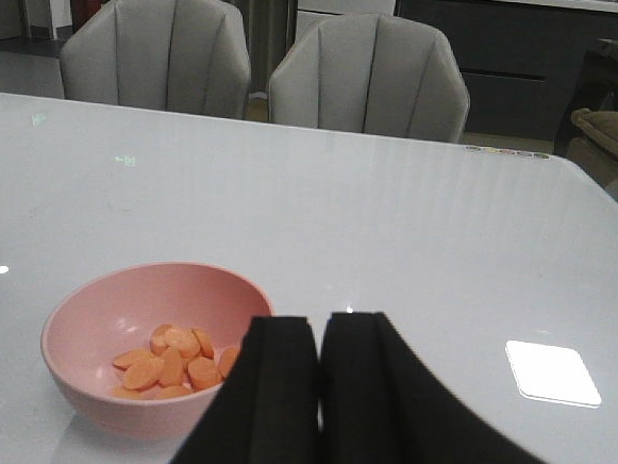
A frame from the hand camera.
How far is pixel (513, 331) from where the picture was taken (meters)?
Estimated at 0.443 m.
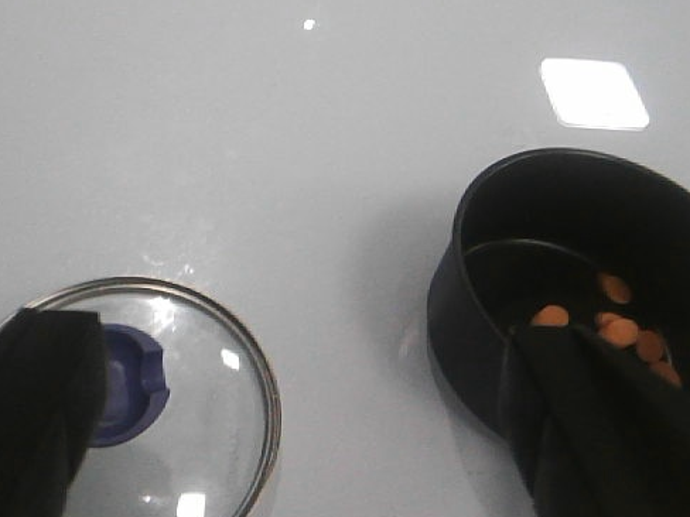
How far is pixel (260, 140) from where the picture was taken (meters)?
Estimated at 0.500 m.
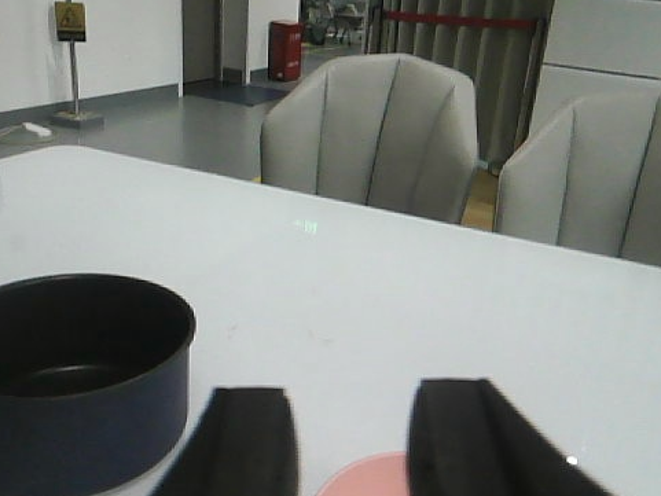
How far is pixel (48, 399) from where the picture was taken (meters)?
Estimated at 0.387 m.
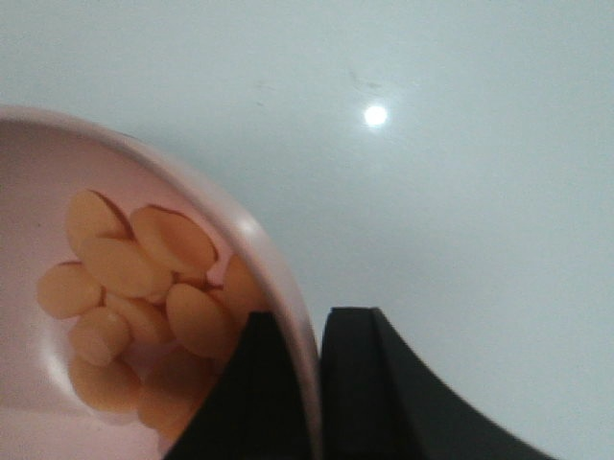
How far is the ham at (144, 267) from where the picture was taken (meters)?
Estimated at 0.143 m.
